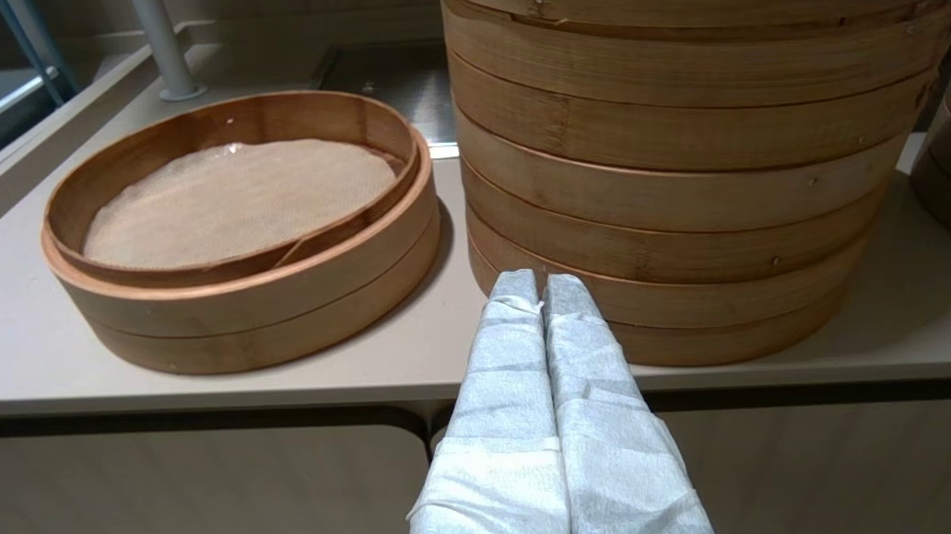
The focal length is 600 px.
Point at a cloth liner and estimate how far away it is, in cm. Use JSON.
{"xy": [241, 200], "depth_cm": 46.6}
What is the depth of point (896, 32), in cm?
24.0
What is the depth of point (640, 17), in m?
0.239
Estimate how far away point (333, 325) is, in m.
0.376
